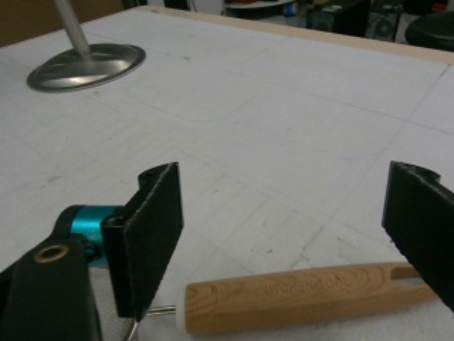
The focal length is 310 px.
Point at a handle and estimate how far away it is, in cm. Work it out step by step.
Position in the image: (304, 294)
Edges: (302, 270), (308, 322)
Size in the image = sqrt((308 - 302)^2 + (322 - 270)^2) = 52 px
Real size: about 2.1 cm
Depth = focal length * real size / size in the image = 310 * 2.1 / 52 = 12.5 cm
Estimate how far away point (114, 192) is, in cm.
21.4
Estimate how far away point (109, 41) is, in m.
0.484
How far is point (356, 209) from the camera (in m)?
0.182
